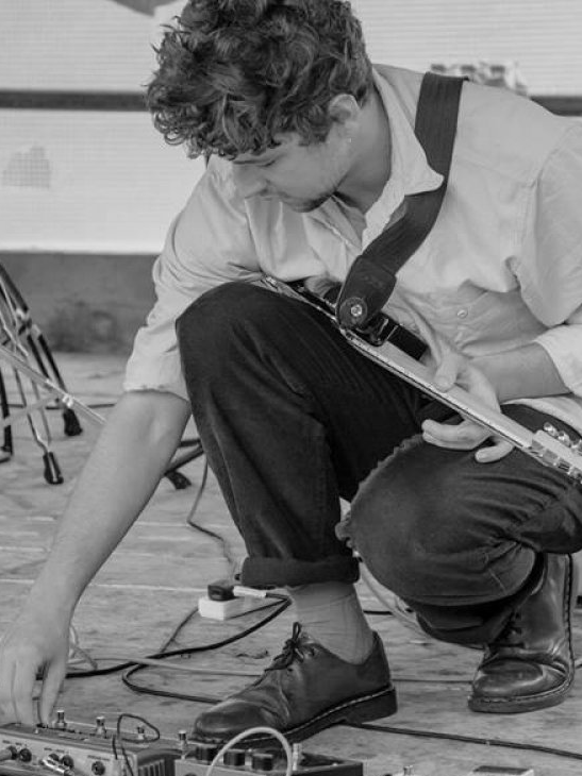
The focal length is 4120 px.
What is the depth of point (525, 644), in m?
5.690
